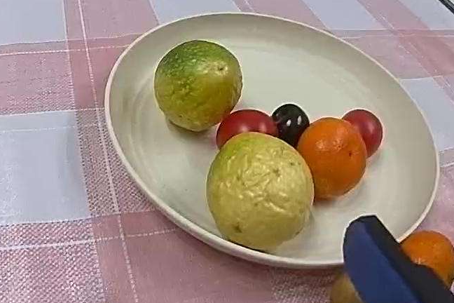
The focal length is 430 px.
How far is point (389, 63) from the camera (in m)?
0.33
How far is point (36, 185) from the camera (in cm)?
20.7
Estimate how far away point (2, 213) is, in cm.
19.2
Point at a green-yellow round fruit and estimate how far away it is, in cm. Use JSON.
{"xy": [198, 84], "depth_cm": 21.1}
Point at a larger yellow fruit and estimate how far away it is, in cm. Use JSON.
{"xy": [260, 191], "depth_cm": 16.4}
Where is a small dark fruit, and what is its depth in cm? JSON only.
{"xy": [291, 123], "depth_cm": 22.5}
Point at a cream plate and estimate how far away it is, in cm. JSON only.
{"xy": [316, 44], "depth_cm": 30.1}
